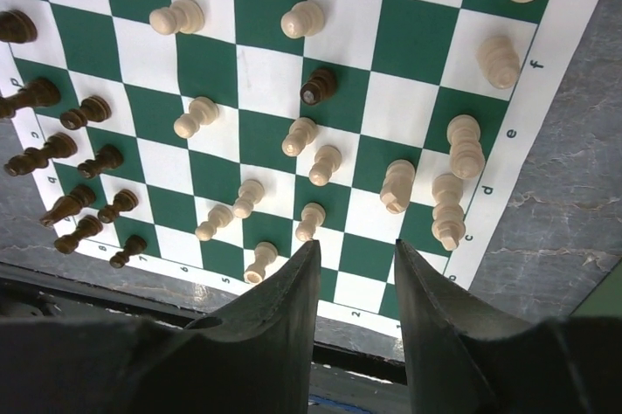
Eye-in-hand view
<question>Find the distance between the pale pawn @ 179,17 and the camera. Answer in mm.</question>
<answer>185 mm</answer>
<question>Quick one: is the pale pawn @ 179,17 leftward of the tool tip? Answer yes or no.</question>
<answer>Yes</answer>
<question>Find the distance between the dark pawn @ 58,148 and the camera. Answer in mm.</question>
<answer>253 mm</answer>
